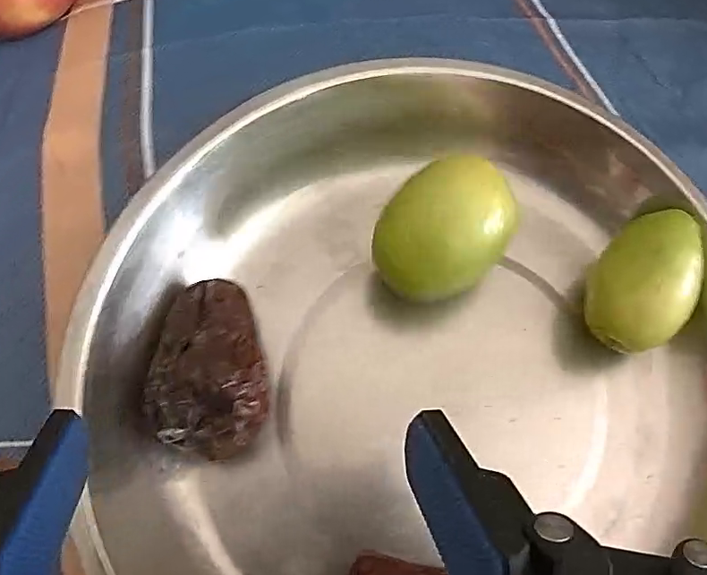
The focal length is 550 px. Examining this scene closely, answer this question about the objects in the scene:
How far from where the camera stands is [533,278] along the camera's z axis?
7.60 inches

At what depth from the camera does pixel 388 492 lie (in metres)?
0.163

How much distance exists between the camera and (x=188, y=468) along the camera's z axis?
0.158 meters

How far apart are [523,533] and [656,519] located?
0.124 metres

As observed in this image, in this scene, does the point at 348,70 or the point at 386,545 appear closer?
the point at 386,545

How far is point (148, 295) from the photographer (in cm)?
16.3

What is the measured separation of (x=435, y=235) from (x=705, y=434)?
0.407 feet

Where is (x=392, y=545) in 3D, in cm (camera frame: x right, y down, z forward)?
(1.5, 7.9, 15.7)

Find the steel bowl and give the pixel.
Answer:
[426, 82]

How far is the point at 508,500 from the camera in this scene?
3.24 inches

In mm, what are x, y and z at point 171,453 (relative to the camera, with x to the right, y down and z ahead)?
(-54, 52, 157)

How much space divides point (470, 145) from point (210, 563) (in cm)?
17.0

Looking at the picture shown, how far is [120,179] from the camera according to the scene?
0.193m

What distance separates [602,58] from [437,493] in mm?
237

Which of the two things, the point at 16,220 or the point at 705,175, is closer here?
the point at 16,220

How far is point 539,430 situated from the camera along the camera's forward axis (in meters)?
0.173

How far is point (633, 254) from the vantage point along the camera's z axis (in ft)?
0.540
